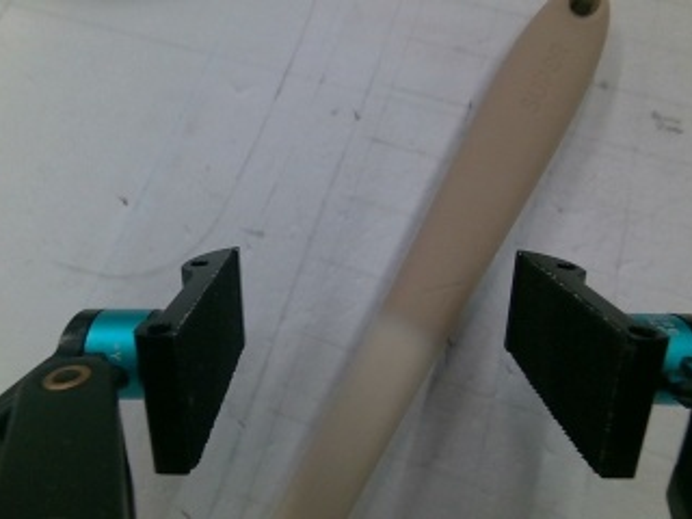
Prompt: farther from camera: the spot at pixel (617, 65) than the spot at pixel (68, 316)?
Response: yep

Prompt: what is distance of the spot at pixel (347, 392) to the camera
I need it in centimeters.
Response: 11.0 cm

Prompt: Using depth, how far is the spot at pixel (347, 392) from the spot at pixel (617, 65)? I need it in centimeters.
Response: 12.7 cm

